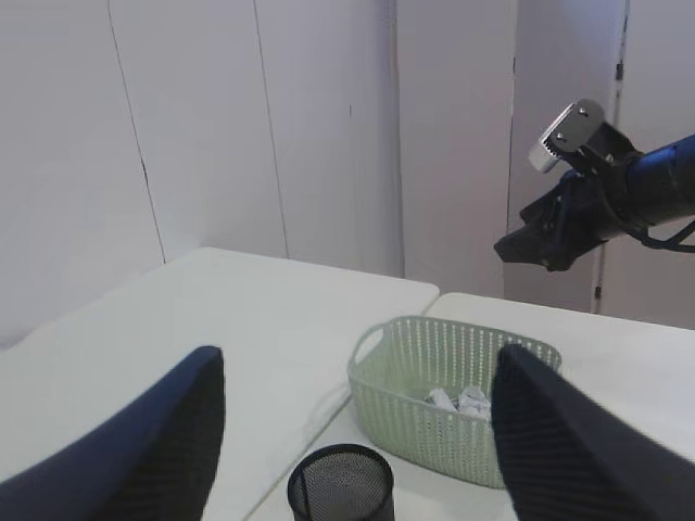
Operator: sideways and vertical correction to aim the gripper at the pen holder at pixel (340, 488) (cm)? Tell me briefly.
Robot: Slide 1.1 cm to the left and 29.2 cm down.
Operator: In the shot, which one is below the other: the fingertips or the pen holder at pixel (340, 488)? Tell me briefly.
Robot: The pen holder at pixel (340, 488) appears below the fingertips in the shot.
